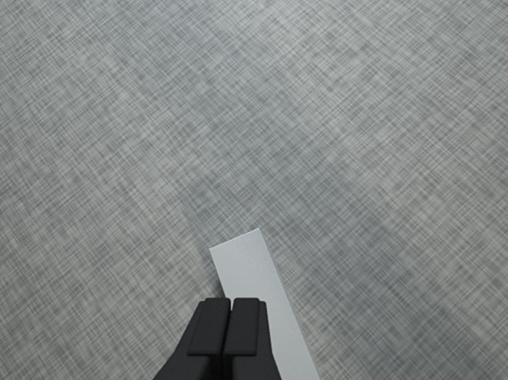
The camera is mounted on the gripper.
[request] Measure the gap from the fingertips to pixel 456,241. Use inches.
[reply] 6.9 in
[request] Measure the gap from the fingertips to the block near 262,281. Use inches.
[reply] 3.9 in
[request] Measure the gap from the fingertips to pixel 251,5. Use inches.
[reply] 10.2 in
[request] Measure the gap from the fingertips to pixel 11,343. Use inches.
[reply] 8.6 in
